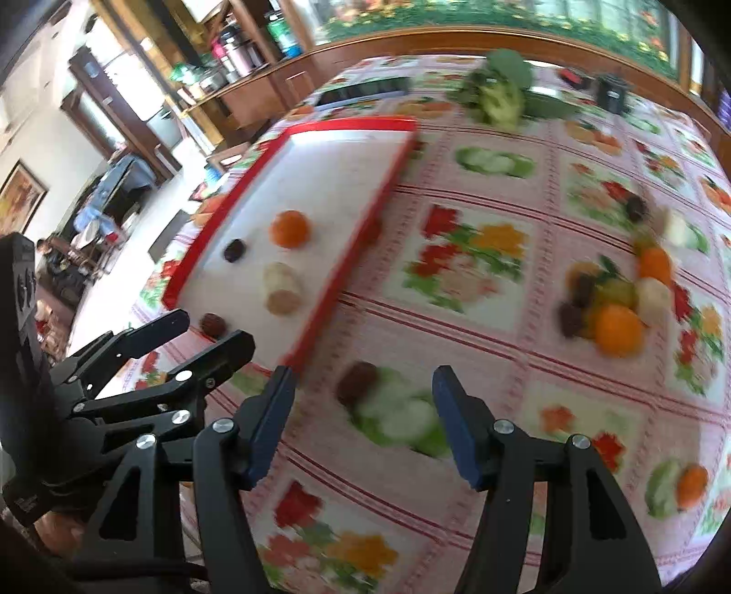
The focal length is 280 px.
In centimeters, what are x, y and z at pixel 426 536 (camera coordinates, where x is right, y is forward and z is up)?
(3.9, 12.2, -14.1)

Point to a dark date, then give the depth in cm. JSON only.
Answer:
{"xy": [357, 380], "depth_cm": 18.6}

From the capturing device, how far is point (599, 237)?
17.0 centimetres

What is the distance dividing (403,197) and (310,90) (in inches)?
55.10

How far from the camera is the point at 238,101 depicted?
1.20 metres

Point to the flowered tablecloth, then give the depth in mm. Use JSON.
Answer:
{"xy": [479, 256], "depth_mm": 199}

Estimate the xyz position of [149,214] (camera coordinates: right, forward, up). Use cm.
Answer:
(-248.5, 247.5, 100.7)

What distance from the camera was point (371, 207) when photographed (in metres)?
0.21

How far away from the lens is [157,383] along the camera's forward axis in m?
0.24

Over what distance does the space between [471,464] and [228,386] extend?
0.681ft

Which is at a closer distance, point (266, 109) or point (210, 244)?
point (210, 244)

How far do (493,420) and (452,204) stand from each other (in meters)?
0.20

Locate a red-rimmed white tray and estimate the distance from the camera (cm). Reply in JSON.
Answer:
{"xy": [356, 256], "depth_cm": 21.6}

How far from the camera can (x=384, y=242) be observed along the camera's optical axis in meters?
0.23

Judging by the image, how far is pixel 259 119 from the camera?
131.2 cm

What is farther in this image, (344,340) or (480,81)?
(480,81)

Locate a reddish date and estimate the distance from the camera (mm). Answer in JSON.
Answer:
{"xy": [213, 324], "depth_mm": 230}

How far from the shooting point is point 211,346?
0.399 ft

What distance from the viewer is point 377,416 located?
171mm

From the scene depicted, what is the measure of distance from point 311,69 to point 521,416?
1.59 meters

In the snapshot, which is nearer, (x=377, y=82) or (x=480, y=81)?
(x=480, y=81)

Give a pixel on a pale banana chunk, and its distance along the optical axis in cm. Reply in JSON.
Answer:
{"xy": [283, 289], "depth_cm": 20.6}
